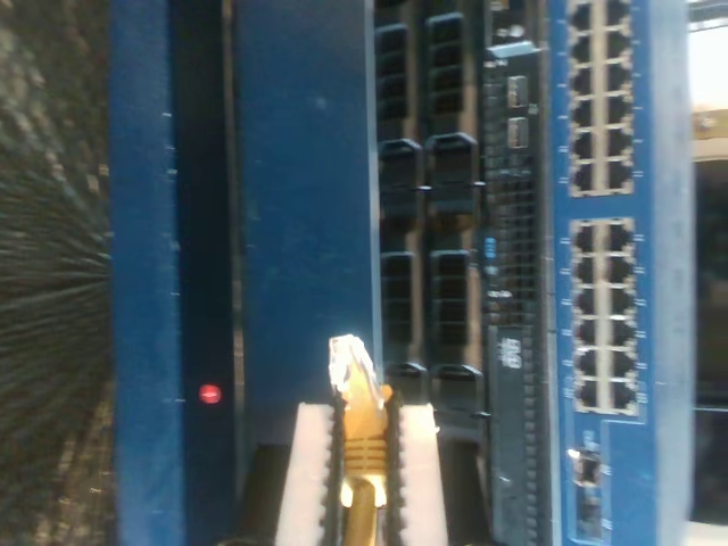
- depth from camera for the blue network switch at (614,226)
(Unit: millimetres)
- 307 mm.
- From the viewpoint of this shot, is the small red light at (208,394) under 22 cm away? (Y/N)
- N.
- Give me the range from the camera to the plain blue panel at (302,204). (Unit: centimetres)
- 38.3 cm.
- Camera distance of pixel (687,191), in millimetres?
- 446 mm.
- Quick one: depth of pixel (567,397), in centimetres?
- 32.1 cm.
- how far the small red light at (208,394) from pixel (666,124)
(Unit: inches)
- 11.5 in.
